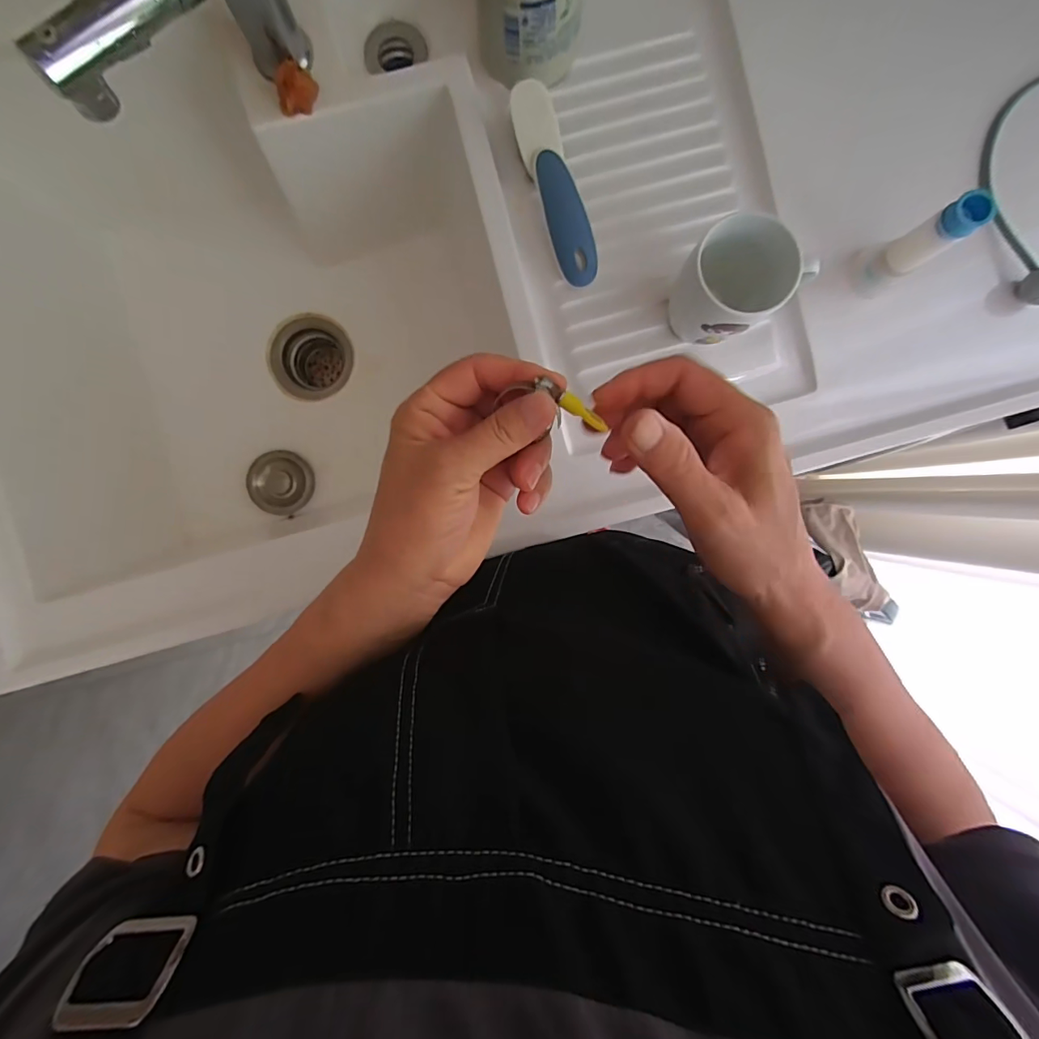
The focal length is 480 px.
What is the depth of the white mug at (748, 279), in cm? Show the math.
Edge pixels: (786, 227), (677, 337)
Actual span parallel to the image plane ≈ 13.0 cm
Span in pixels = √((786 − 677)² + (337 − 227)²) = 155 px
Distance = focal length × actual span / span in pixels = 480 × 13.0 / 155 = 40.3 cm
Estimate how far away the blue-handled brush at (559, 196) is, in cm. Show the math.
Edge pixels: (520, 81), (586, 286)
Actual span parallel to the image plane ≈ 19.6 cm
Span in pixels = √((586 − 520)² + (286 − 81)²) = 215 px
Distance = focal length × actual span / span in pixels = 480 × 19.6 / 215 = 43.8 cm
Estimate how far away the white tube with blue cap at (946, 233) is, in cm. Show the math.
Edge pixels: (885, 269), (992, 198)
Actual span parallel to the image plane ≈ 10.5 cm
Span in pixels = √((992 − 885)² + (269 − 198)²) = 128 px
Distance = focal length × actual span / span in pixels = 480 × 10.5 / 128 = 39.4 cm
